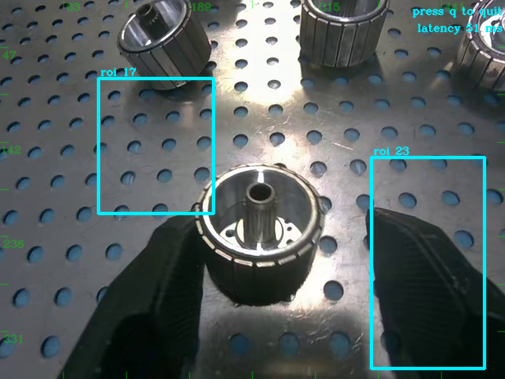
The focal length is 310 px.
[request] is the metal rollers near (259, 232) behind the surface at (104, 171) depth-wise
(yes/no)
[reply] No.
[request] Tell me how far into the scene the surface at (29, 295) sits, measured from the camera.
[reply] 10.5 cm.
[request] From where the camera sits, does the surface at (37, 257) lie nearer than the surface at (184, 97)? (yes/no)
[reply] Yes.
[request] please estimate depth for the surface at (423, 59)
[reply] 14.5 cm.
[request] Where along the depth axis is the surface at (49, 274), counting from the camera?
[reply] 10.7 cm.
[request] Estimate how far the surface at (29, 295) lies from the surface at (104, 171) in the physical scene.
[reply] 5.2 cm.
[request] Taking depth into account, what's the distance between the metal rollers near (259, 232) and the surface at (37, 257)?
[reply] 8.3 cm.
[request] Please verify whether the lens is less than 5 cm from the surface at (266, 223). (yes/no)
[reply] No.
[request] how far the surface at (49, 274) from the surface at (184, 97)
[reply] 9.3 cm.
